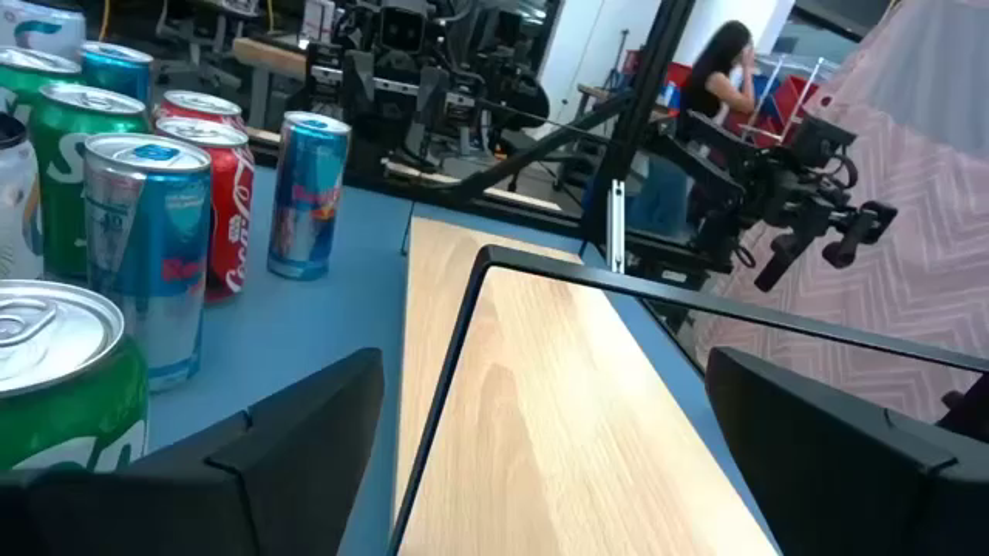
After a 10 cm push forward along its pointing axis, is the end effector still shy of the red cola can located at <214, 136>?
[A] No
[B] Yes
B

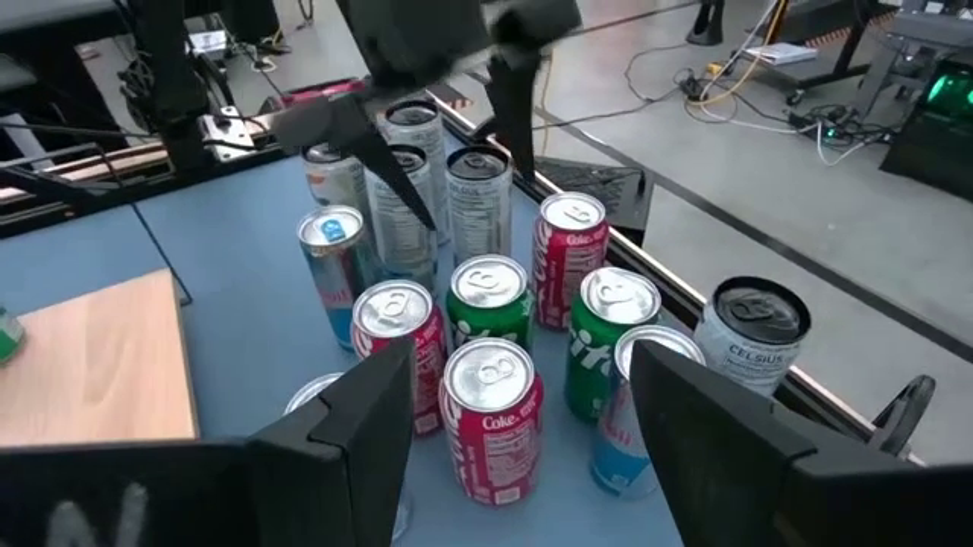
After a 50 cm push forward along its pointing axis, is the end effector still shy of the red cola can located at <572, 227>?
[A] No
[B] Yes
A

